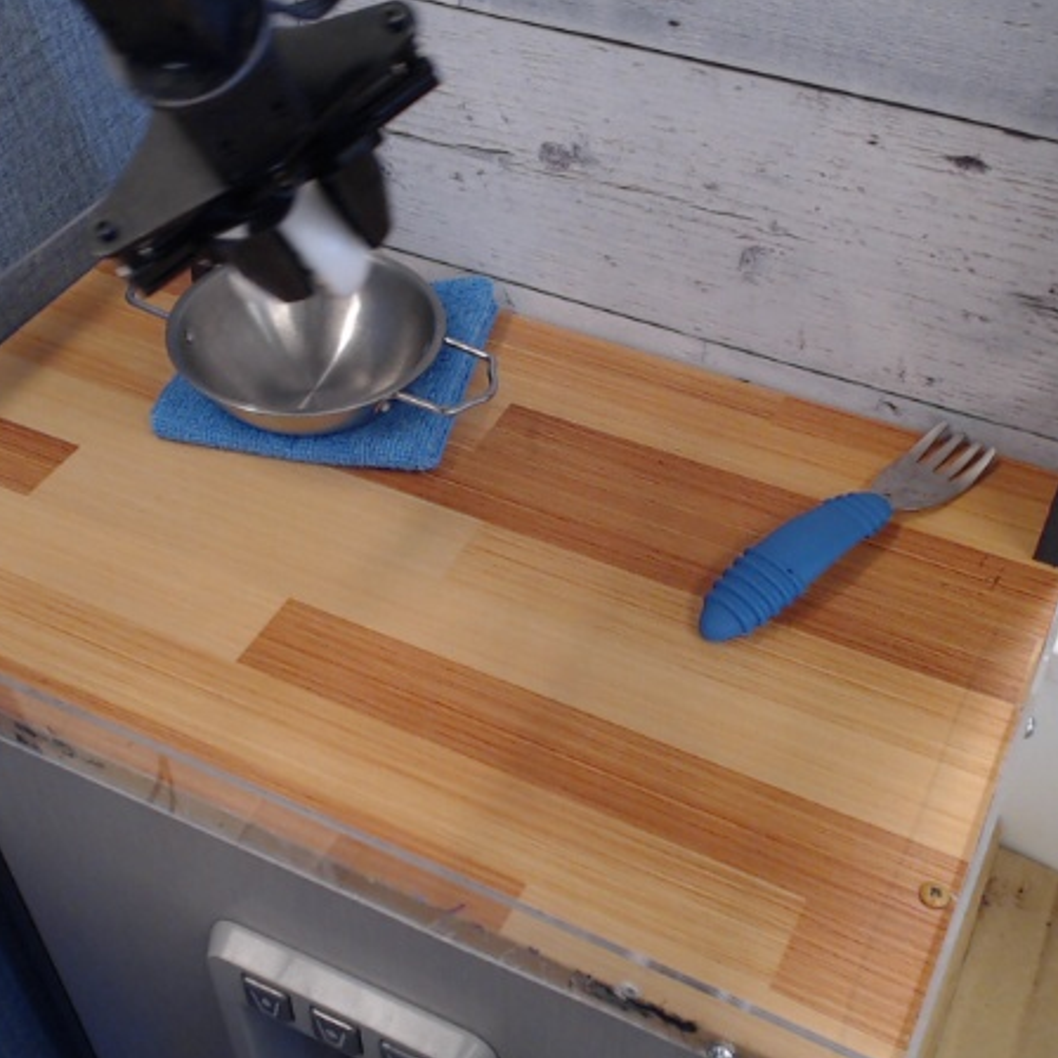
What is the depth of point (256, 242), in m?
0.391
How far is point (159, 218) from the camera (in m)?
0.371
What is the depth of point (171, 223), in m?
0.372
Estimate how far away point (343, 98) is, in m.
0.372
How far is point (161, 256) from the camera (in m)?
0.389
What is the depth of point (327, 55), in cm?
37.6
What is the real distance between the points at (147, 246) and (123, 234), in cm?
1.9
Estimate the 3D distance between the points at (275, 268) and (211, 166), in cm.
4.0
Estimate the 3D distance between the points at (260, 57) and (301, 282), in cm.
10.1
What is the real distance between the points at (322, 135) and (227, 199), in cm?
3.1
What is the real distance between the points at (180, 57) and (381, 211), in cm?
10.1
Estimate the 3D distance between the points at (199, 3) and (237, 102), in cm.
4.1
